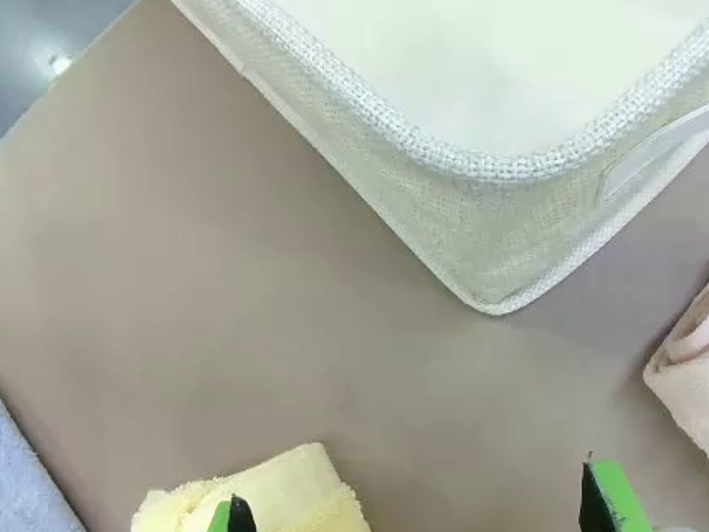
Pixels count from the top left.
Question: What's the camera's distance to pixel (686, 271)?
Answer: About 9.0 inches

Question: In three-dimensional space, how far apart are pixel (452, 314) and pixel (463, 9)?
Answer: About 5.8 inches

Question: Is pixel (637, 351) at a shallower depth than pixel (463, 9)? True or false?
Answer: True

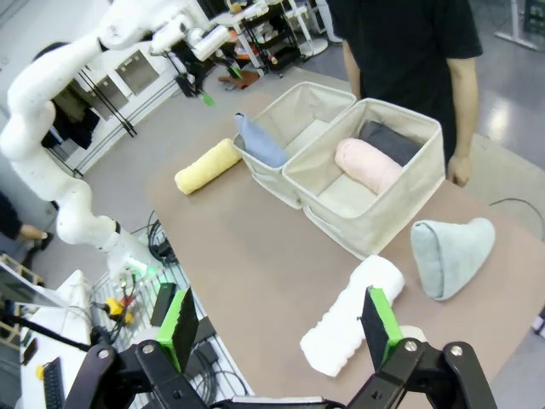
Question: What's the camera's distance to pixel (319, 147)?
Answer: About 26.0 inches

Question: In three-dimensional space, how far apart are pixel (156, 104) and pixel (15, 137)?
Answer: About 149.4 inches

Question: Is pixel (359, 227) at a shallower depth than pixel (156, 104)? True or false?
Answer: True

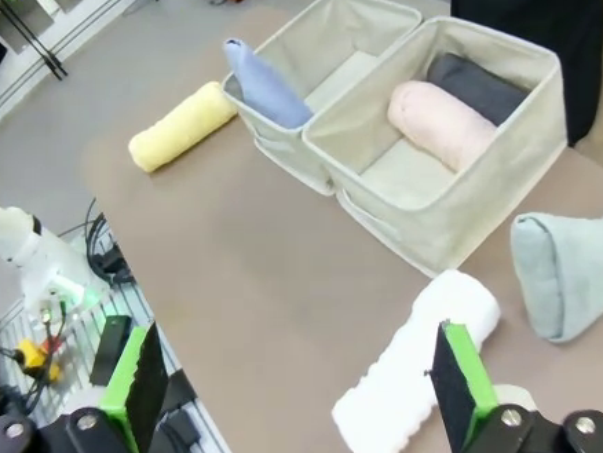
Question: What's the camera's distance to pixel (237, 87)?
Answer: About 30.7 inches

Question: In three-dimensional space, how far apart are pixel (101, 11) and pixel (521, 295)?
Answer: About 166.2 inches

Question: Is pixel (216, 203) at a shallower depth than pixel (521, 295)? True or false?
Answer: False

